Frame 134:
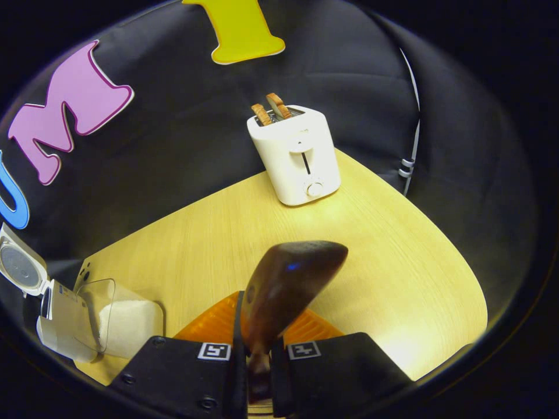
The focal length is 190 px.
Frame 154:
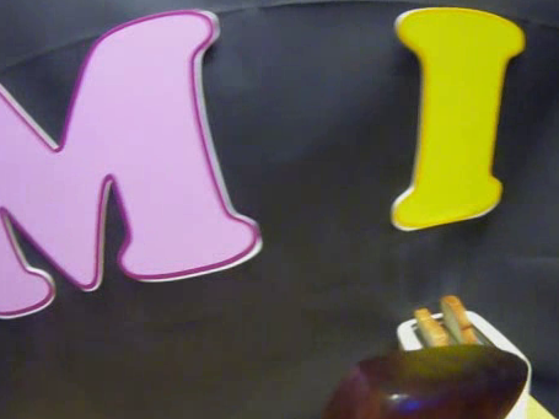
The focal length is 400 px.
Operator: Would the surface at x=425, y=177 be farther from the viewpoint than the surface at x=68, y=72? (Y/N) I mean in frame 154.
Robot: Y.
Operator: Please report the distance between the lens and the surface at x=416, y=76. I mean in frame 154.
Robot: ~388 millimeters.
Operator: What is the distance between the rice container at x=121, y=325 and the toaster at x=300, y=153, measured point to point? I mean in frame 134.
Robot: ~373 millimeters.
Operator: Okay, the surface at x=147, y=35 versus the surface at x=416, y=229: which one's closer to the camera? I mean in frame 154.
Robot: The surface at x=147, y=35.
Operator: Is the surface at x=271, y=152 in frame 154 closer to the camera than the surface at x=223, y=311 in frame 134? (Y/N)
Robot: N.
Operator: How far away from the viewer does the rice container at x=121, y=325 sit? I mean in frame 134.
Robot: ~126 millimeters.
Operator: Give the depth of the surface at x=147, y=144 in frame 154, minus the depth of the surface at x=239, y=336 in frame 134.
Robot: 295 millimeters.
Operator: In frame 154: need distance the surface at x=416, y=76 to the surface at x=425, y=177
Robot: ~131 millimeters.
